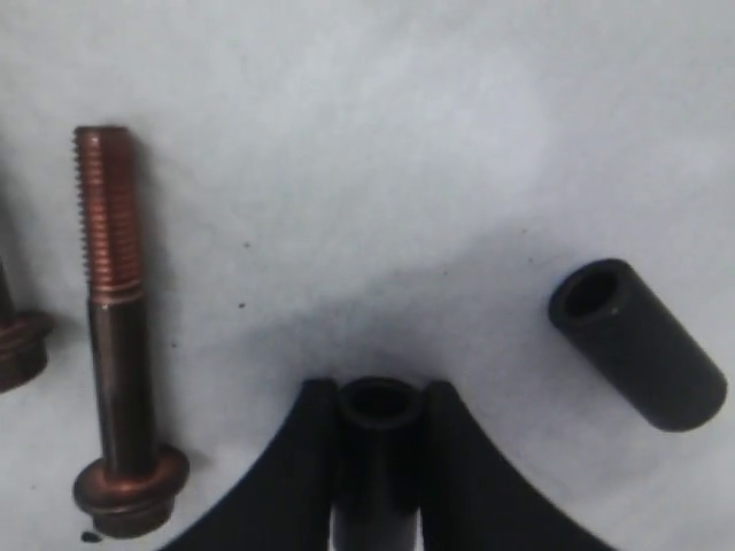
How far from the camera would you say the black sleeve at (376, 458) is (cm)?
10.2 cm.
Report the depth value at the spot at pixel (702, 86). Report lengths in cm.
11.0 cm.
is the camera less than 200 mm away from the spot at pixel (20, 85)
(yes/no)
Yes.
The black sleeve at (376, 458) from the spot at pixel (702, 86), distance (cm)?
9.4 cm.
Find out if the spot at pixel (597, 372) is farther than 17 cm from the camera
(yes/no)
No.
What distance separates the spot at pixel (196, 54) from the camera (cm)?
9.7 cm.
